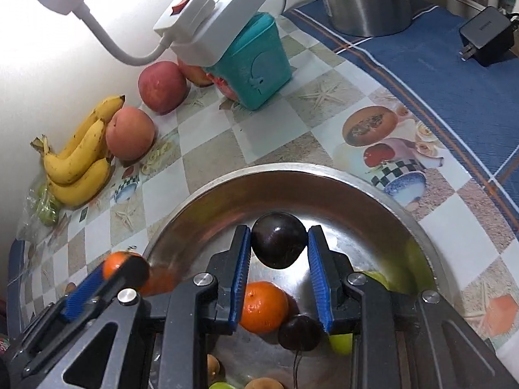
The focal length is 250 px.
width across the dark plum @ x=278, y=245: 2.8 cm.
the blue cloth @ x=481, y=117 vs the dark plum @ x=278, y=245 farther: The blue cloth.
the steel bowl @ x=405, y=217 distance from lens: 13.3 cm.
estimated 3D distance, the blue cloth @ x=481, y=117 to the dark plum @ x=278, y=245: 21.6 cm.
